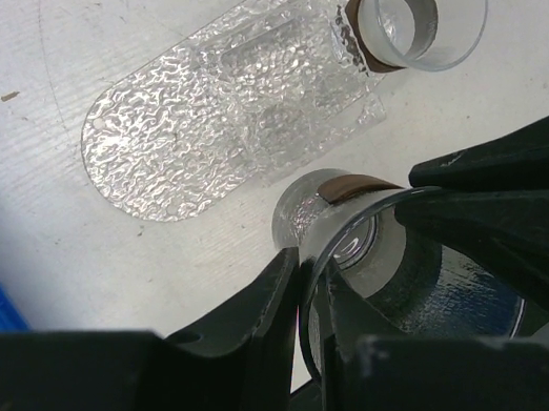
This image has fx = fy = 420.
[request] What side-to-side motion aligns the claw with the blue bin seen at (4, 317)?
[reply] From here, 22.8 centimeters left.
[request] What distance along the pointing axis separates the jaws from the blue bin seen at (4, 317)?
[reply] 4.5 centimeters in the pointing direction.
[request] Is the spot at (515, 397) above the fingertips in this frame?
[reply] No.
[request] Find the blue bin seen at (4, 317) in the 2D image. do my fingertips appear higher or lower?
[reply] The fingertips are higher in the 2D image.
